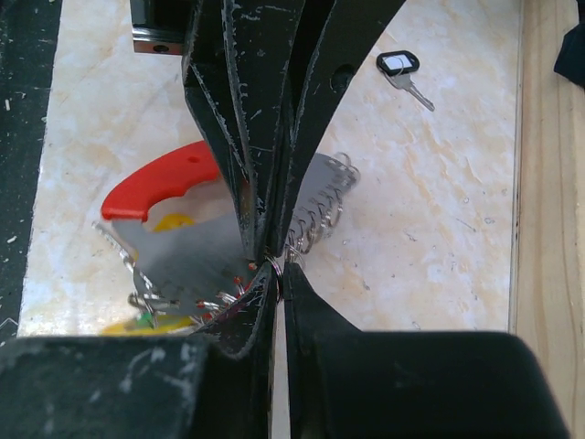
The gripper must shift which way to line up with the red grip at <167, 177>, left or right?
My answer: left.

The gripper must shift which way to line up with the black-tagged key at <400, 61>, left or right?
My answer: right.

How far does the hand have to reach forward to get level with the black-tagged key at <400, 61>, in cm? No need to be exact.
The black-tagged key at <400, 61>: 22cm.

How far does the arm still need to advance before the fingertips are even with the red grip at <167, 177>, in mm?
64mm more.

